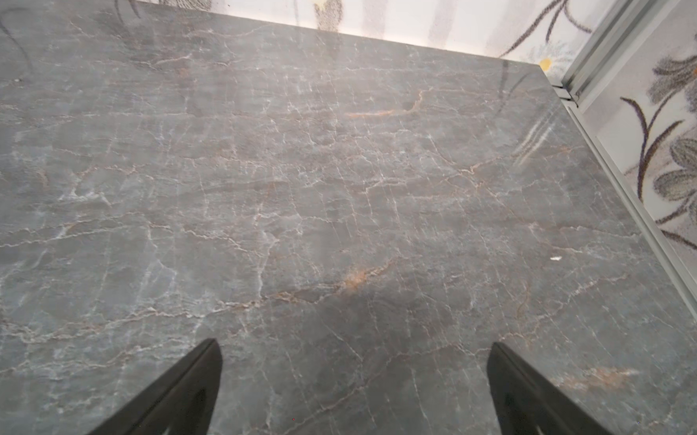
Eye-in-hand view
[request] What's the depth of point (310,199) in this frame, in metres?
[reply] 0.217 m
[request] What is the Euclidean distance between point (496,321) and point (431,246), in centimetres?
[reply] 6.1 cm
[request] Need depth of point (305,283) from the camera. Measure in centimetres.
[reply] 18.0 cm
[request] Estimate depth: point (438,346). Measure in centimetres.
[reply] 16.7 cm
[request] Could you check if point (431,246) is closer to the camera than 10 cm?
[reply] no
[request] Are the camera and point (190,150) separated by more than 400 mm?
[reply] no
